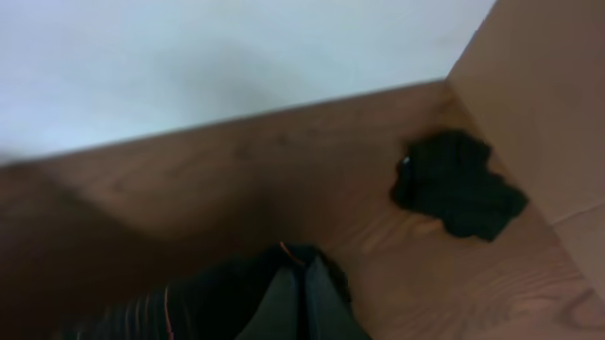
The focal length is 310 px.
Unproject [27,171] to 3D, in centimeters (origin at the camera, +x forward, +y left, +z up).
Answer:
(58.4, 52.2, -0.6)

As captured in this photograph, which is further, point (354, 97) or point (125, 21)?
point (354, 97)

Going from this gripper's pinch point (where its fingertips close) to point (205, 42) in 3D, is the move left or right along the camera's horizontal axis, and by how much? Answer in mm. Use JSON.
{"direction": "left", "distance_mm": 153}

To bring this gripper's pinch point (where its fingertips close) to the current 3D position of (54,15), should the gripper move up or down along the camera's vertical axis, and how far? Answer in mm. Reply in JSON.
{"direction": "up", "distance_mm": 235}

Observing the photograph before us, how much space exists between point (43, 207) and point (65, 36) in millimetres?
319

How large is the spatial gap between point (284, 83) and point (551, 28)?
480 millimetres

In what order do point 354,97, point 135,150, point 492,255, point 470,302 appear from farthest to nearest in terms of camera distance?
point 354,97, point 135,150, point 492,255, point 470,302

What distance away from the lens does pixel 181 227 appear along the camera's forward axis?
1.814 ft

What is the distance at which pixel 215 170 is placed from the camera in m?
0.613

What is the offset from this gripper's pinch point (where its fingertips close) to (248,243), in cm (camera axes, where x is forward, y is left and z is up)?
(45.2, 9.1, -9.9)

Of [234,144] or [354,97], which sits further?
[354,97]

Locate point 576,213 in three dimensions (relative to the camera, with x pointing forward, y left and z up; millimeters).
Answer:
(549, -500, -83)

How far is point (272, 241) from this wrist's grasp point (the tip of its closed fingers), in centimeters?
47.0

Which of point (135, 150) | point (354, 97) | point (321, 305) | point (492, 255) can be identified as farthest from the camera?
point (354, 97)

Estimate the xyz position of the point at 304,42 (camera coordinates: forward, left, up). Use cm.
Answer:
(55.8, -1.0, 22.9)

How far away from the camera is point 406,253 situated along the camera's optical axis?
0.557 m

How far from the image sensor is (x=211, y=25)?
1.557 feet

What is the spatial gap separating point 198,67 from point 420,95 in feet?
1.703

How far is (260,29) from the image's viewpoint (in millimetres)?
508

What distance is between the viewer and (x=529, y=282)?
0.546 m

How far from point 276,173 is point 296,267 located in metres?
0.528

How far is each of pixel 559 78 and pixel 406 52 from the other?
0.273 meters

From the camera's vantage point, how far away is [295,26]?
0.523 m

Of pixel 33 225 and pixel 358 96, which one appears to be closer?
pixel 33 225

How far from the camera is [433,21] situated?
0.604 metres

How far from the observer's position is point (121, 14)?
42.2 cm

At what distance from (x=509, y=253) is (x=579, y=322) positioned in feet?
0.467
